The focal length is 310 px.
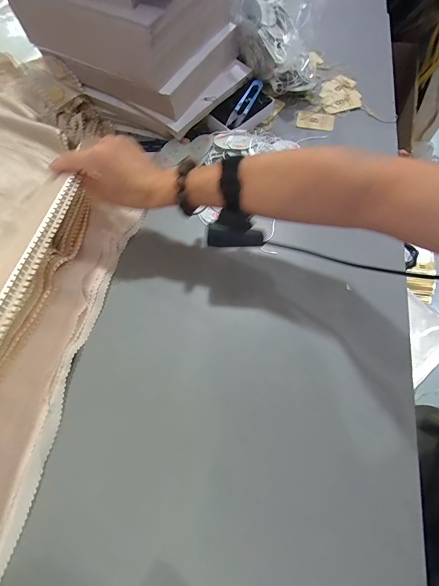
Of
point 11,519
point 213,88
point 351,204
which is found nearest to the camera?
point 351,204

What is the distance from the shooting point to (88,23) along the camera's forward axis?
1.385ft

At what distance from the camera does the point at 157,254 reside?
1.462ft

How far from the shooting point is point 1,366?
1.215 feet

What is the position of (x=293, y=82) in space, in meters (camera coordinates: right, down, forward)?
(0.132, -0.377, 0.548)

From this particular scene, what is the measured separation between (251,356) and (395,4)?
103.7 centimetres

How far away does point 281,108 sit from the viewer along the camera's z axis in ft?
1.831

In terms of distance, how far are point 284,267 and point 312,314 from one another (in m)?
0.077

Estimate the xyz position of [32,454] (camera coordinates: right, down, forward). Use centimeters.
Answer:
(-21.3, 18.3, 34.9)

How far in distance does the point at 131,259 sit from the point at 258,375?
0.805ft

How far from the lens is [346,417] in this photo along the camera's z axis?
37.7 cm

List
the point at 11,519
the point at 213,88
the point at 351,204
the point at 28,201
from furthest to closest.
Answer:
the point at 213,88
the point at 28,201
the point at 11,519
the point at 351,204

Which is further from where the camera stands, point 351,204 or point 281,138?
point 281,138

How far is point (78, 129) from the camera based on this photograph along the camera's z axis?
1.758 ft

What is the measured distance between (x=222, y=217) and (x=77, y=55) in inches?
15.10

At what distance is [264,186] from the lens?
32.5cm

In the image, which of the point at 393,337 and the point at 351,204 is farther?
the point at 393,337

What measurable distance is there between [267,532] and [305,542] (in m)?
0.044

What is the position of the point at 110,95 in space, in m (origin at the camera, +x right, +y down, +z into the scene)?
(-0.181, -0.329, 0.510)

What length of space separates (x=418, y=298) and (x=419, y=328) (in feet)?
0.340

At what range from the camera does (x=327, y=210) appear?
1.031 feet

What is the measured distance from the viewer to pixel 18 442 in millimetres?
348

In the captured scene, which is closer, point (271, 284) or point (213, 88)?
point (271, 284)
